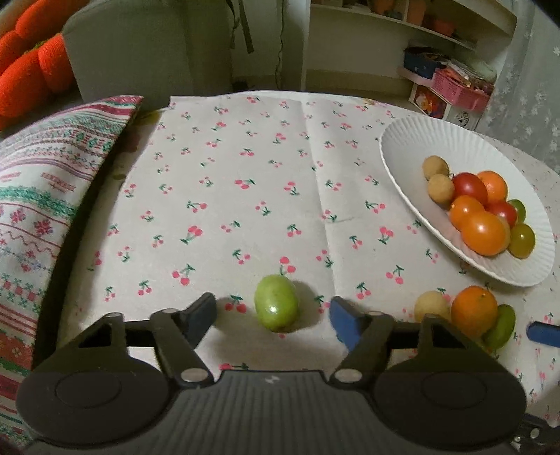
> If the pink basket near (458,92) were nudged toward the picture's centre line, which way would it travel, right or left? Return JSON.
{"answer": "left"}
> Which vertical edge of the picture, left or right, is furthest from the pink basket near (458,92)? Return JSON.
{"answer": "left"}
